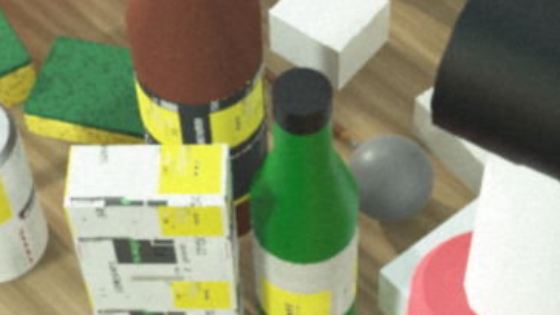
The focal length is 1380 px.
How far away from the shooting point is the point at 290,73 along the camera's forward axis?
0.69 meters

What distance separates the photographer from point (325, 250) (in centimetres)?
74.9

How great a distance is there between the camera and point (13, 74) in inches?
37.19

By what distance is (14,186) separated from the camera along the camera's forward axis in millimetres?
820

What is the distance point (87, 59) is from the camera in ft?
3.14

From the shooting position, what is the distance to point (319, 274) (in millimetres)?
767

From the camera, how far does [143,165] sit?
2.369ft

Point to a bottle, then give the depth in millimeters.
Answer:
(197, 28), 737 millimeters
